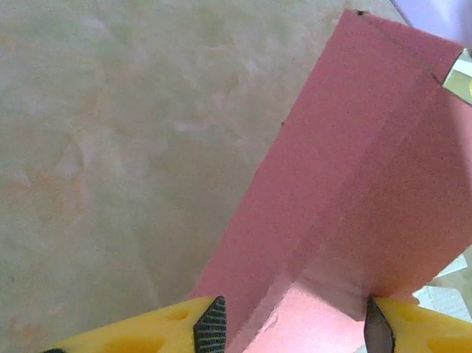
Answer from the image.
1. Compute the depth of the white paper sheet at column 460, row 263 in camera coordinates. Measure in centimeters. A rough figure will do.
roughly 33 cm
